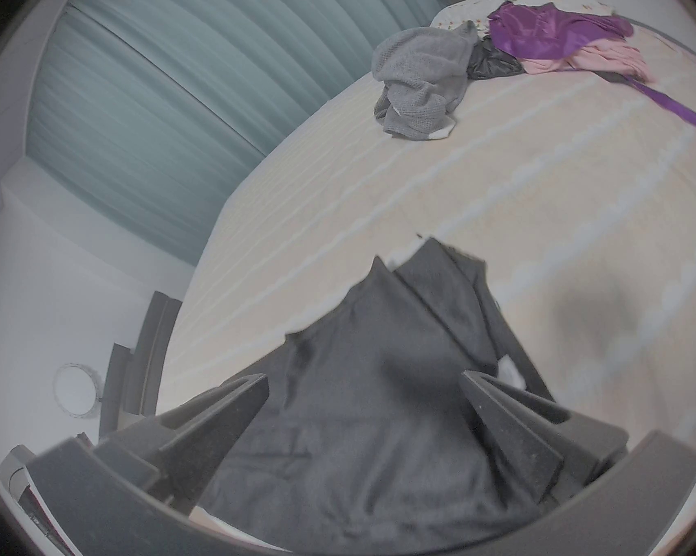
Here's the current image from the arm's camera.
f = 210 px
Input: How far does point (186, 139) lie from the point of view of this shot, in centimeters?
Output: about 109.8 cm
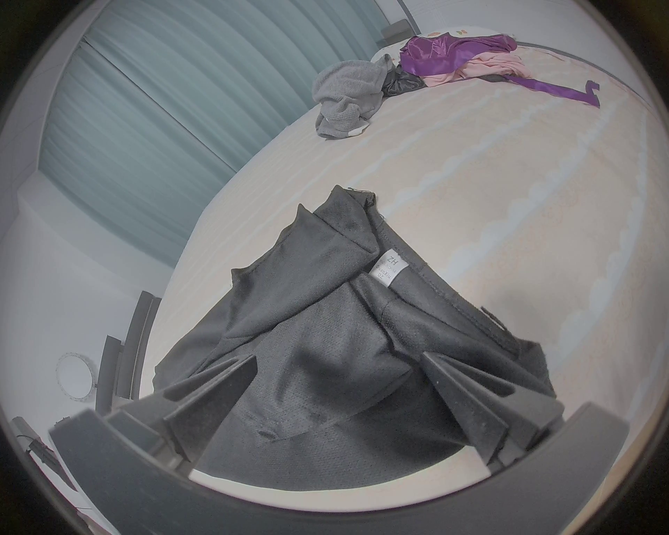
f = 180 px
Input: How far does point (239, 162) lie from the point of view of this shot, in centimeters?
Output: about 124.0 cm
